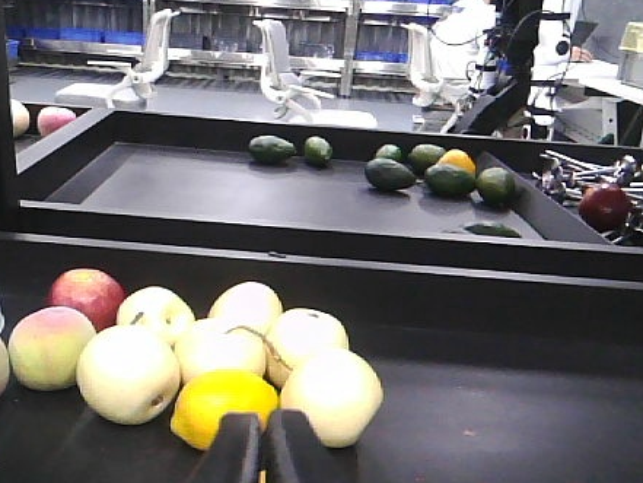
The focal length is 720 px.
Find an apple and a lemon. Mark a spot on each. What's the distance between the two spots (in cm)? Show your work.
Apple: pixel (127, 366), depth ~ 59.1 cm
Lemon: pixel (222, 391), depth ~ 57.5 cm
Offset across the image ~ 8.0 cm
Depth offset = 59.1 - 57.5 = 1.6 cm
Straight-line distance = sqrt(offset across the image**2 + depth offset**2) = sqrt(8.0**2 + 1.6**2) = 8.2 cm
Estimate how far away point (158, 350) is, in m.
0.610
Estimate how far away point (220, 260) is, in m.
0.819
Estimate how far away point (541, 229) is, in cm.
117.1
